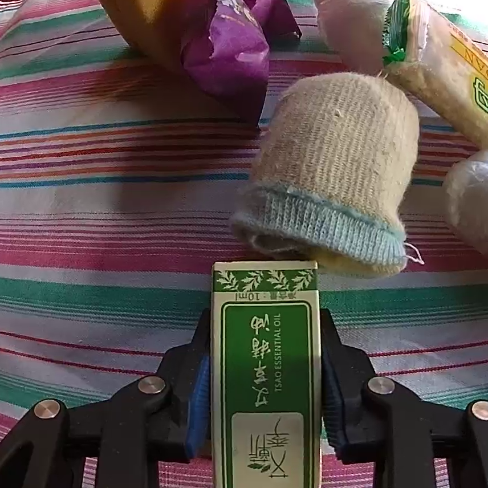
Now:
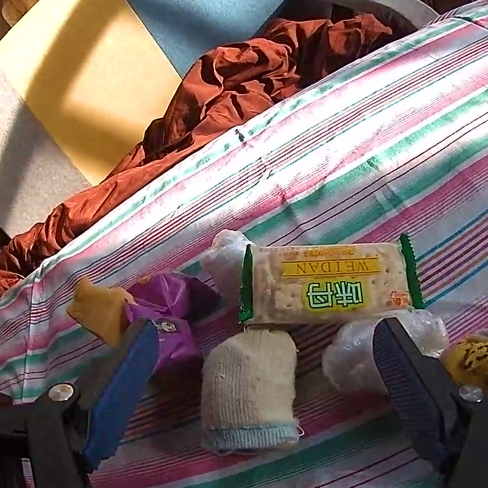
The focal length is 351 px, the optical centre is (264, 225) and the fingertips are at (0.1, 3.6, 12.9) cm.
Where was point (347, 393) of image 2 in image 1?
[467, 234]
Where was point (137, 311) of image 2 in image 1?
out of view
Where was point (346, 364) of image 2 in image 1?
out of view
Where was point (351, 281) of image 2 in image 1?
out of view
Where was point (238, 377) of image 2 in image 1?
[365, 127]
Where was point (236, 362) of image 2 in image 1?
[368, 105]
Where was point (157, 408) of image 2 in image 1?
[138, 142]
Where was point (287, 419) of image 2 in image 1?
[400, 230]
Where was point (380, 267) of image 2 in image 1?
out of view
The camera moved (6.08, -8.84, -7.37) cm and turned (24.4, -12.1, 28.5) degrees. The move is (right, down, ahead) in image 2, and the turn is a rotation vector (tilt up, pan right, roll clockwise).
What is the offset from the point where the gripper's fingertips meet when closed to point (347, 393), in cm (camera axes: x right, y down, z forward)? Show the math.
Same point in image 1: (467, 234)
Lens distortion: significant, but it mostly cancels in the depth
With the camera's turn undone = (467, 234) rotated by (-24.4, 12.1, -28.5) degrees = (606, 256)
Shift in x = 606 - 347 = 259 px
Pixels from centre = 606 - 264 = 342 px
Depth = (focal length * move right - pixels from centre * move ahead) / shift = (351 * 6.08 - 342 * (-7.37)) / 259 = (2134.08 - (-2520.54)) / 259 = 4654.62 / 259 = 18.0 cm
Right of the camera: about 4.7 cm
Down from the camera: about 9.6 cm
Offset = (right, down, depth) - fingertips = (4.7, 9.6, 18.0) - (0.1, 3.6, 12.9) = (4.6, 6.0, 5.1) cm
Would closing now pinch that exact spot? no
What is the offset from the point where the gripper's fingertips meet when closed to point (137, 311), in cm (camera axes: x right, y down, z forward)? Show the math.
Same point in image 1: out of view, so can't triangulate
Depth: about 22.1 cm
Right of the camera: about -8.6 cm
Down from the camera: about 5.8 cm
Offset = (right, down, depth) - fingertips = (-8.6, 5.8, 22.1) - (0.1, 3.6, 12.9) = (-8.7, 2.2, 9.2) cm
Would closing now pinch that exact spot? no
